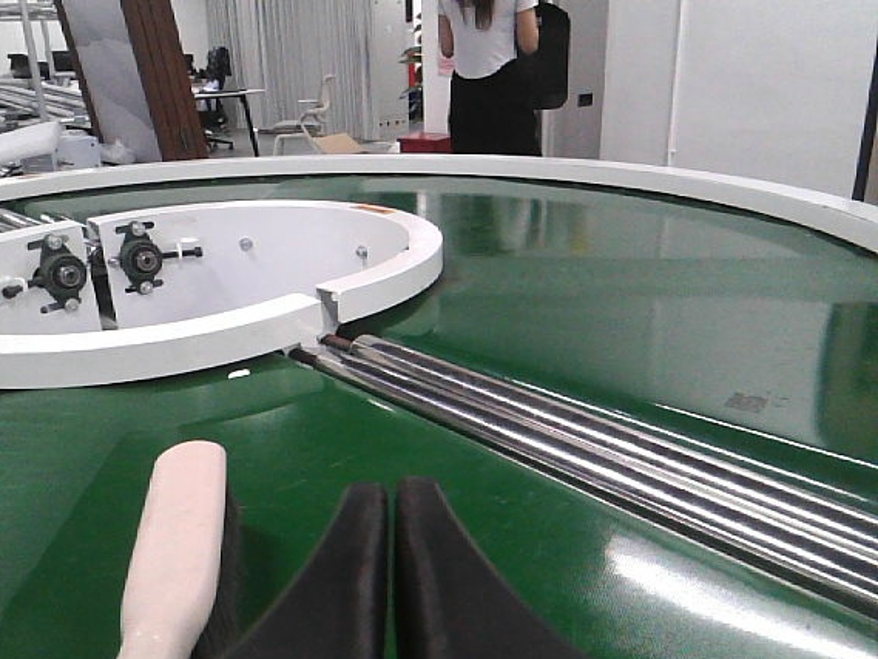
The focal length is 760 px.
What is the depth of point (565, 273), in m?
0.876
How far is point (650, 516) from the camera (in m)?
0.425
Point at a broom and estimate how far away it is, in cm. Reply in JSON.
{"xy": [176, 573], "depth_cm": 30.4}
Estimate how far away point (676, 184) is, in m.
1.244
